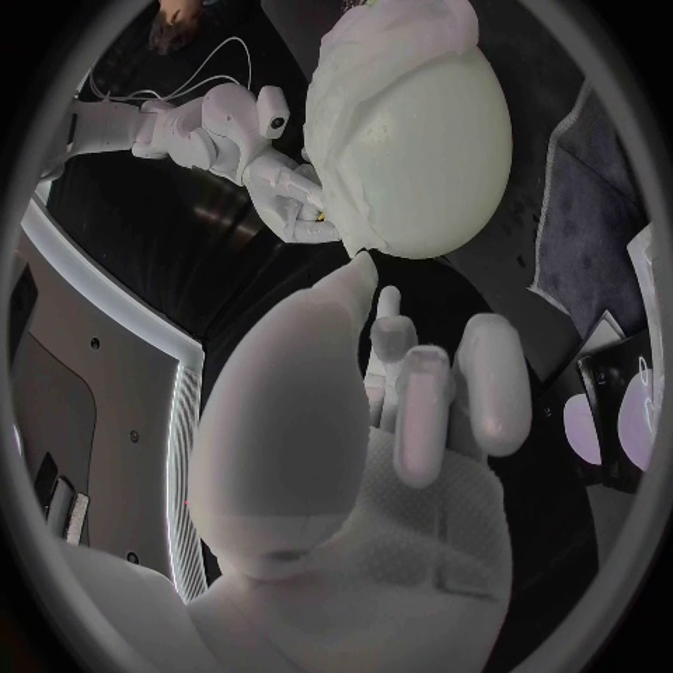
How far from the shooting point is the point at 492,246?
0.177 m

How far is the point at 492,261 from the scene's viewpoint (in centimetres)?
18.3

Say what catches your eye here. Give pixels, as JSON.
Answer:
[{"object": "grey cloth", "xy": [604, 211]}, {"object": "packet", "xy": [606, 386]}]
